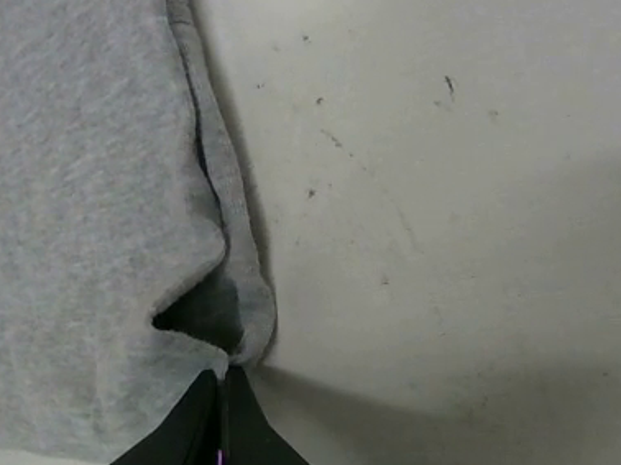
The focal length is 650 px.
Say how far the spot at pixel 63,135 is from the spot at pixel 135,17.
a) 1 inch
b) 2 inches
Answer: b
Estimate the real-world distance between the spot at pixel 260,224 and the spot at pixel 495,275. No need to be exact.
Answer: 2 inches
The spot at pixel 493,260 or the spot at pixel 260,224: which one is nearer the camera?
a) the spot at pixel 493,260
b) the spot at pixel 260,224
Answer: a
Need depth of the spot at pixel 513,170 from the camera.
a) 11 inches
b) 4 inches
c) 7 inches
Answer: b
